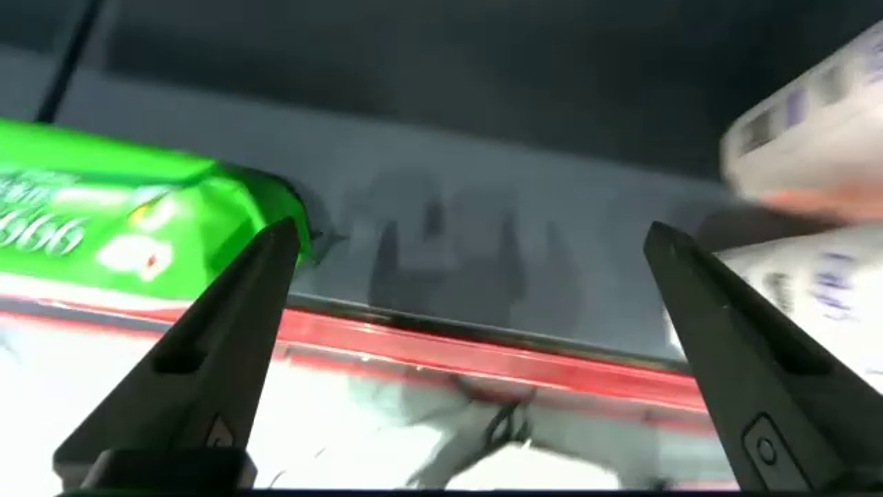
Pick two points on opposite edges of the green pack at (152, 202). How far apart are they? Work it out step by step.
True size ≈ 6.3 cm
Opposite edges: (137, 295), (161, 149)
Size in pixels = √((161 - 137)² + (295 - 149)²) = 148 px
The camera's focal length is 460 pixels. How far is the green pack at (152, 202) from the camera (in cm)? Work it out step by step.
Depth = focal length × true size / size in pixels = 460 × 6.3 / 148 = 19.6 cm
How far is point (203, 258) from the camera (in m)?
0.19
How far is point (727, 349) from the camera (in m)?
0.09
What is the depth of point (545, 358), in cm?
29.0
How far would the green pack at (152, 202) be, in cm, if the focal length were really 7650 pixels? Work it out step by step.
Depth = focal length × true size / size in pixels = 7650 × 6.3 / 148 = 325.6 cm
